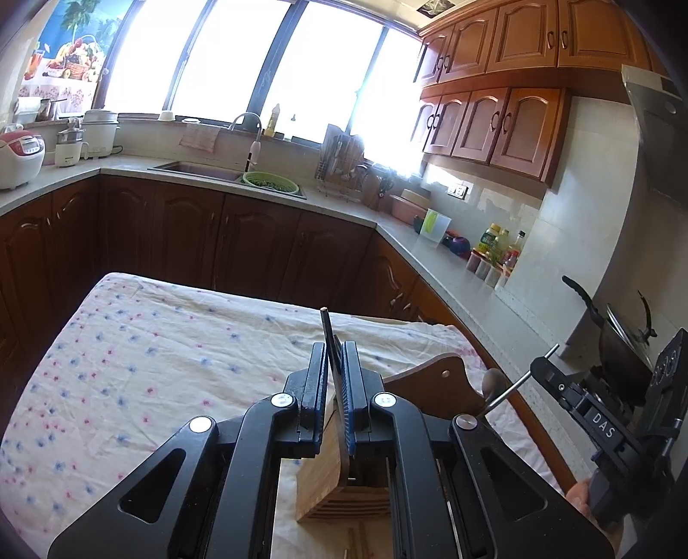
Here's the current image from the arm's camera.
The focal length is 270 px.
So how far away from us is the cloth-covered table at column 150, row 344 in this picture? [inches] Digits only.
11.7
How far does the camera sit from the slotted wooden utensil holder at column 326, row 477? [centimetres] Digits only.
13.6
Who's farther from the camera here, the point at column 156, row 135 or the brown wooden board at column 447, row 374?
point at column 156, row 135
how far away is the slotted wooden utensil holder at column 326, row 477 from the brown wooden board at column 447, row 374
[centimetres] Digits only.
11.1
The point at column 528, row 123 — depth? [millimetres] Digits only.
681
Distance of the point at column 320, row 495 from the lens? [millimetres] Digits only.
135
